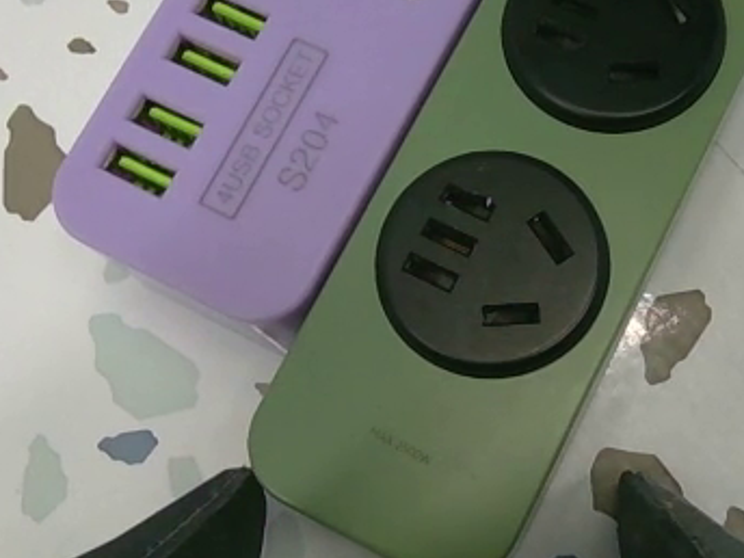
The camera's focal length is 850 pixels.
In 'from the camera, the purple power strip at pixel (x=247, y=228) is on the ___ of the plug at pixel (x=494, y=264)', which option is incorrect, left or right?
right
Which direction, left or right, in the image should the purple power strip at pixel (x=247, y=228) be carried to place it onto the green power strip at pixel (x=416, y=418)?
right
